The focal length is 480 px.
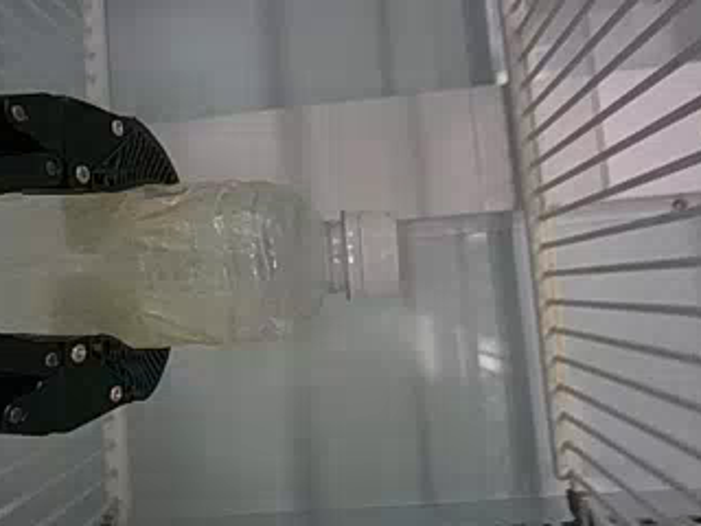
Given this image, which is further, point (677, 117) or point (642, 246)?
point (642, 246)

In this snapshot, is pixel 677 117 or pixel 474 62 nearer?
pixel 677 117

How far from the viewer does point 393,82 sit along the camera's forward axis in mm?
333

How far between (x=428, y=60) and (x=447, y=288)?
6.27 inches

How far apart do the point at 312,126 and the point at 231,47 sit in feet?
0.304

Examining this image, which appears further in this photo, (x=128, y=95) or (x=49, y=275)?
(x=128, y=95)

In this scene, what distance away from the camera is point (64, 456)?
30.9 cm

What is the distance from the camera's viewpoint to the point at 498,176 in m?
0.308

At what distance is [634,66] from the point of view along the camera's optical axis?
1.009ft

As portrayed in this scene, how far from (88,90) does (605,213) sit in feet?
1.143

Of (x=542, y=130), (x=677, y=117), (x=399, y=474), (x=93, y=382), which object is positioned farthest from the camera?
(x=399, y=474)

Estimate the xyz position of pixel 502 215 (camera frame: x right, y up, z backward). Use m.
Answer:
(0.098, 0.031, -0.313)

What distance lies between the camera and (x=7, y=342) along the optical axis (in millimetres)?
103

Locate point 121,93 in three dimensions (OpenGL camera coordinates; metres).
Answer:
(-0.165, 0.123, -0.333)

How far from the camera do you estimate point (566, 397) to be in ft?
0.951

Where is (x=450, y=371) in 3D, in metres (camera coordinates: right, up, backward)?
(0.067, -0.073, -0.325)

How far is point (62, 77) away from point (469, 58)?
27.5 centimetres

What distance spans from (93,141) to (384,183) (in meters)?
0.202

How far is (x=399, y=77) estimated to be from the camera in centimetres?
33.3

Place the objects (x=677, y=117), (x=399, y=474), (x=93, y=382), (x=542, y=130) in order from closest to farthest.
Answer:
(x=93, y=382) → (x=677, y=117) → (x=542, y=130) → (x=399, y=474)

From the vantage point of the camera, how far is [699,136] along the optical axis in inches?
11.95

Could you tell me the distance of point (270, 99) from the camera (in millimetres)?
334

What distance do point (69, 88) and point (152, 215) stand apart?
0.760ft
